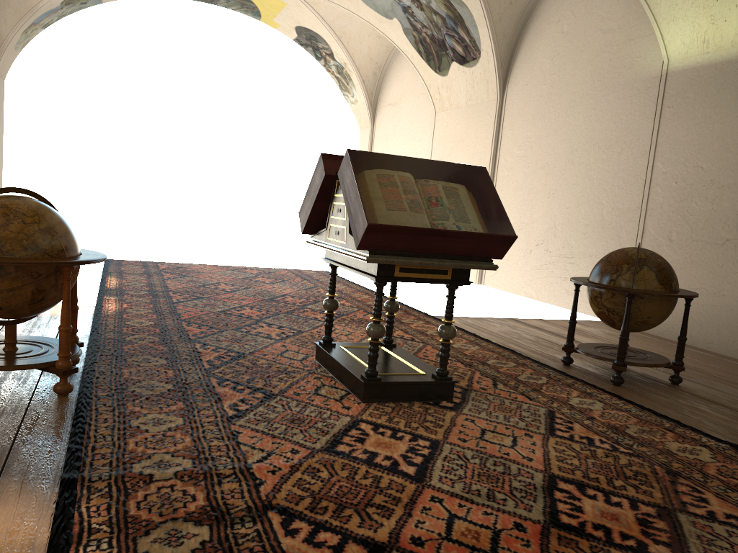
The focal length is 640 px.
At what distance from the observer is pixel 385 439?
425 cm

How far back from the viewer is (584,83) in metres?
11.7

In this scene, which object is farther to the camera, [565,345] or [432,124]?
[432,124]

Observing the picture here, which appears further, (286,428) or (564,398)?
(564,398)

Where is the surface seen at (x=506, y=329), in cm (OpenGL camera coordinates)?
(196, -57, -910)

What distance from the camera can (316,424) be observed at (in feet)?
14.5

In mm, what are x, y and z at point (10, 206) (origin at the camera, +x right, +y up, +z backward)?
(-2475, 573, -4411)

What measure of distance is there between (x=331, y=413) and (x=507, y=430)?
1.29m

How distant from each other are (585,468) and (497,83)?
11.6 metres

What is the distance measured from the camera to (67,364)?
4520 mm

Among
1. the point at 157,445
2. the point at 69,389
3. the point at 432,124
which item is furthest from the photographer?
the point at 432,124

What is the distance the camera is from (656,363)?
654cm

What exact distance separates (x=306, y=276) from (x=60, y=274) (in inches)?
329

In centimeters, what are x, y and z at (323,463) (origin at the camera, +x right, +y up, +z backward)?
(-26, -102, -375)

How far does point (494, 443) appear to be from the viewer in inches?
173

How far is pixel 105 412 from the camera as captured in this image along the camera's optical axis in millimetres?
4256

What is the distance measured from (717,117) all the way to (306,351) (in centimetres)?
679

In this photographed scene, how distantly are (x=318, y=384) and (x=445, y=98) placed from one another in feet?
41.5

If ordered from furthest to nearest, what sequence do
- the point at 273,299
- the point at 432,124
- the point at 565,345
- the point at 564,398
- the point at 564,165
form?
the point at 432,124, the point at 564,165, the point at 273,299, the point at 565,345, the point at 564,398

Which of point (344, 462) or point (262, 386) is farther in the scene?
point (262, 386)

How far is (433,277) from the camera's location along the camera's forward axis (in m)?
5.02

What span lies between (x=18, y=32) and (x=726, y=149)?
1753 centimetres

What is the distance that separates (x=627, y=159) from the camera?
10669 mm
